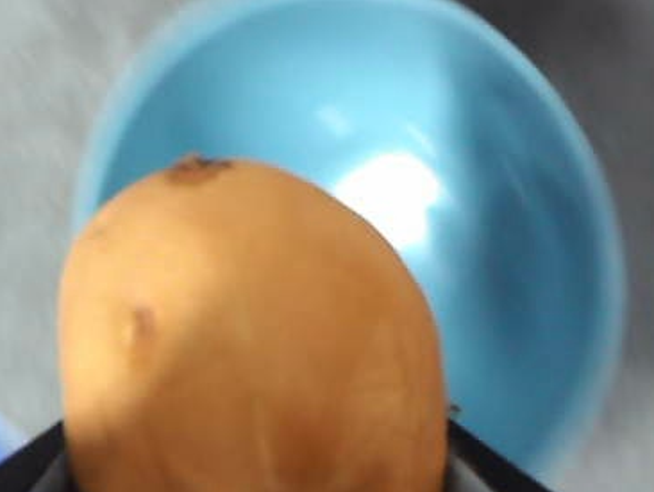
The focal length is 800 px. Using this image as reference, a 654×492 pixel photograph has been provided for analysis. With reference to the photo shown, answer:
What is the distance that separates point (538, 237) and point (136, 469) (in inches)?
5.39

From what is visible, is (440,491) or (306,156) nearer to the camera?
(440,491)

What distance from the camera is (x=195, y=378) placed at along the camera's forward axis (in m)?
0.092

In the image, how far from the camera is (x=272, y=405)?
92 mm

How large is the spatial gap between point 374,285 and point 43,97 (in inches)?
7.84

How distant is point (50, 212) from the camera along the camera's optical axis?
0.268 m

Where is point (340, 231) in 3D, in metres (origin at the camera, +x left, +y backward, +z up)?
(-0.002, -0.103, 0.002)

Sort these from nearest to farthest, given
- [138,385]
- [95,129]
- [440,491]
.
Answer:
1. [138,385]
2. [440,491]
3. [95,129]

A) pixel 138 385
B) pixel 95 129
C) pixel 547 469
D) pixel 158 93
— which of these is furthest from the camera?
pixel 95 129

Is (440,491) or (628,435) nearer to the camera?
(440,491)

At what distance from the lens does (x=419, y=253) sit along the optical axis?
22.2cm

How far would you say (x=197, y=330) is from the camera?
0.093m

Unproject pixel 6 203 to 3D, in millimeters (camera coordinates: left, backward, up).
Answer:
(111, -274, 15)

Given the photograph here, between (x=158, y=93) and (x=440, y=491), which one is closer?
(x=440, y=491)

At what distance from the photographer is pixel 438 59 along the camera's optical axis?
181mm

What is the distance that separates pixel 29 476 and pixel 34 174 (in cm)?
18.6

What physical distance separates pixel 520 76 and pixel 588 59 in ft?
0.133

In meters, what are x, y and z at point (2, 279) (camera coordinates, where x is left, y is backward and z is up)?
(0.115, -0.278, -0.012)

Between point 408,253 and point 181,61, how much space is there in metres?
0.080

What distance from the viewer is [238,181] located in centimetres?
10.4

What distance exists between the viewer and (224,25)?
0.180 metres

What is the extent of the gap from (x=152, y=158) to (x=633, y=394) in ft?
0.443

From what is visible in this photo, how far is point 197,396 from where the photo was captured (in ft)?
0.302
